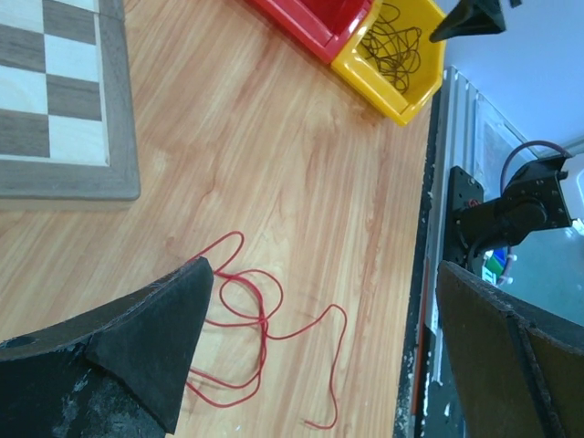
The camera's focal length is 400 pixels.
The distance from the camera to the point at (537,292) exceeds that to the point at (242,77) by 20 cm.
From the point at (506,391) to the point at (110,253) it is 26 cm.
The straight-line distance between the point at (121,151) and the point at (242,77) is 16 cm.
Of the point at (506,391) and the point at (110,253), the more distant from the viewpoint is the point at (110,253).
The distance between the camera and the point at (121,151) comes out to 28 cm.
